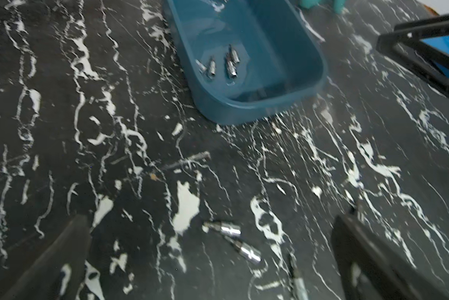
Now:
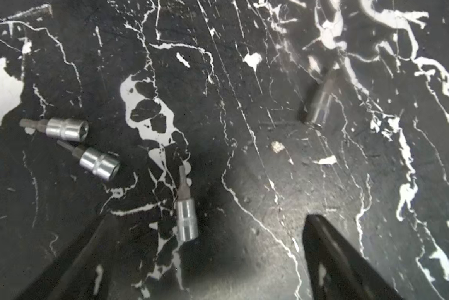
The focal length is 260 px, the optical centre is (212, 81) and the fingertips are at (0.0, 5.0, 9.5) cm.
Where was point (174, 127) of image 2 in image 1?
[282, 231]
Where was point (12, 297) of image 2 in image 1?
out of view
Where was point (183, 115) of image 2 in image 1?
[286, 224]
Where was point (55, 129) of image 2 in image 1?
[226, 229]
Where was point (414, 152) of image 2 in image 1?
[412, 254]
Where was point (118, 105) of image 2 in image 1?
[251, 215]
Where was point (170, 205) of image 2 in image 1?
[287, 283]
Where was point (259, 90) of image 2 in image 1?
[323, 210]
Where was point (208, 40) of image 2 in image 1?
[292, 178]
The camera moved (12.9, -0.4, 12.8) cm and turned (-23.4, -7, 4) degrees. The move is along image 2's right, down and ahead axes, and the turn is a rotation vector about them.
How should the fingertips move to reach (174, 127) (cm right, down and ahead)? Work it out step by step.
Match in image 1: (282, 231)
Lens distortion: small
Corrected for the turn = (282, 231) rotated by (23.4, 7, -4) degrees = (312, 109)
Disparity in x = 312 − 174 = 138 px
Pixels from centre = 312 − 212 = 100 px
Depth = (focal length × move right − pixels from centre × move ahead) ÷ disparity = (260 × 12.9 − 100 × 12.8) ÷ 138 = (3354 − 1280) ÷ 138 = 2074 ÷ 138 = 15.0 cm
Right of the camera ≈ -2.2 cm
Down from the camera ≈ 2.5 cm
Offset = (right, down, depth) − fingertips = (-2.2, 2.5, 15.0) − (0.0, 5.0, 9.5) = (-2.2, -2.5, 5.5) cm
Is that point where the fingertips would close? no
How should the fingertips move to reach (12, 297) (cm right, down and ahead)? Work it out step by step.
Match in image 1: out of view, so can't triangulate
Estimated depth ≈ 12.5 cm
Right of the camera ≈ -9.6 cm
Down from the camera ≈ 9.8 cm
Offset = (right, down, depth) − fingertips = (-9.6, 9.8, 12.5) − (0.0, 5.0, 9.5) = (-9.6, 4.8, 3.0) cm
Is that point where the fingertips would close? no
